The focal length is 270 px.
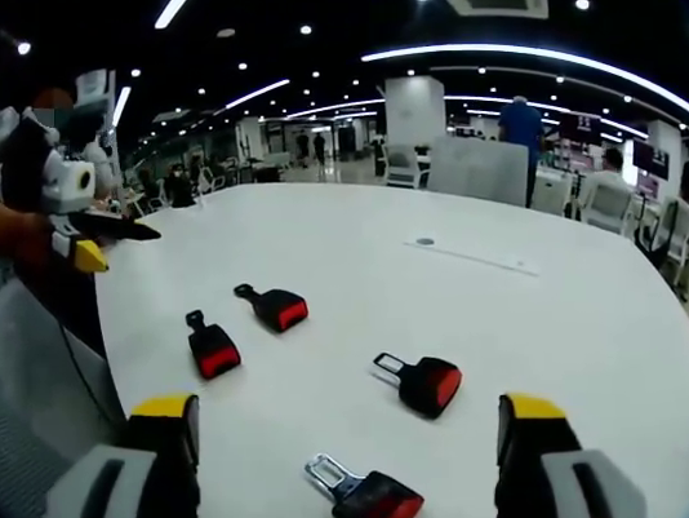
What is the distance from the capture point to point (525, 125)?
6.422ft

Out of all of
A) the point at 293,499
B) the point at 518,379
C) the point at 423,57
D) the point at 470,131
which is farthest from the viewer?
the point at 470,131

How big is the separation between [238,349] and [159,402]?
0.863 ft

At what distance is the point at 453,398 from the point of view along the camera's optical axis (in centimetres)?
22.0

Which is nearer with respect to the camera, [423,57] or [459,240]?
[459,240]

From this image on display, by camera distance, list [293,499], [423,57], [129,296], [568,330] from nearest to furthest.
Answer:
[293,499], [568,330], [129,296], [423,57]

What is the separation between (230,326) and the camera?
13.51 inches

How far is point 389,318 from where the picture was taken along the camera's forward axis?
1.135 ft

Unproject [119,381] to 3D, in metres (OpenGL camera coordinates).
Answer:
(-0.287, -0.150, -0.230)

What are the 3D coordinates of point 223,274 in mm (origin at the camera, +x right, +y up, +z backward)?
(-235, -28, -495)

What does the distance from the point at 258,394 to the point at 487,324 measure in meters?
0.289

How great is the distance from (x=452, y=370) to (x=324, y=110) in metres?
6.922

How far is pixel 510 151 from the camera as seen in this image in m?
0.938

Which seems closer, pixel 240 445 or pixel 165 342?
pixel 240 445

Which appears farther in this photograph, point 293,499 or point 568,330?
point 568,330

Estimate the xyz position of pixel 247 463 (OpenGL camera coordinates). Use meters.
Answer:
(-0.080, -0.166, -0.167)

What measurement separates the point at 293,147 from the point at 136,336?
6602 mm

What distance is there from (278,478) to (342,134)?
6.518 m

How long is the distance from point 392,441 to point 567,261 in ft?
1.871

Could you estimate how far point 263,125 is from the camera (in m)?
6.038

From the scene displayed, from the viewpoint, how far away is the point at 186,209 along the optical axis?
121.7 centimetres

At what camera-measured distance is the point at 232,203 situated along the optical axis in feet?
3.875

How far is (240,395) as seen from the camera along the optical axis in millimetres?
235
